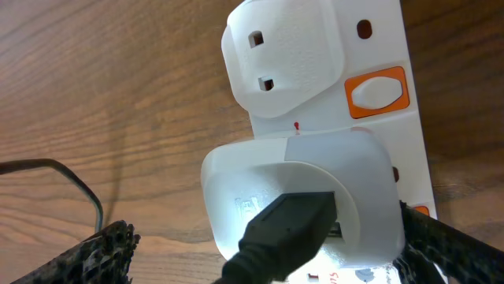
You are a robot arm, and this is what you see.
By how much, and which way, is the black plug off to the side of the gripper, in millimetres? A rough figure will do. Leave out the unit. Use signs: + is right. 8
